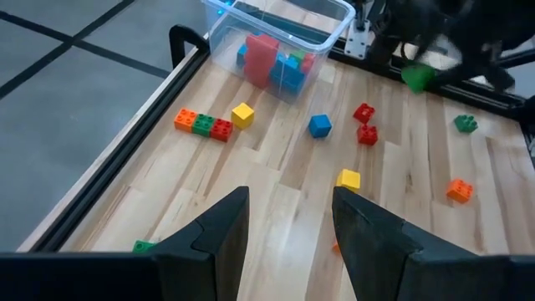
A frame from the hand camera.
Operator: If a sheet slid horizontally across the camera's lens and covered the red block at pixel 366,132 before the yellow cube at pixel 242,116, which side did it come in from, left or right?
[A] right [B] left
Robot: A
Operator: If the robot clears objects from right to left in the image, which does it pick first, the yellow cube at pixel 242,116 or the red block at pixel 366,132?
[A] the red block [B] the yellow cube
Robot: A
